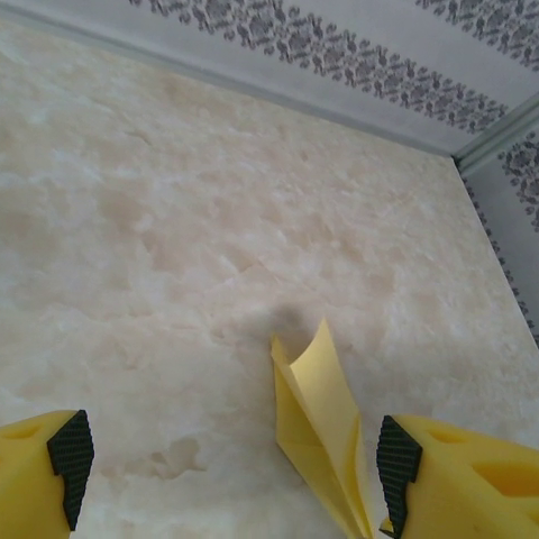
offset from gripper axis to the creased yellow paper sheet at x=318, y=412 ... Right 7.1 centimetres; down 19.7 centimetres
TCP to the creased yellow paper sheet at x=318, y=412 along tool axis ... 21.4 centimetres
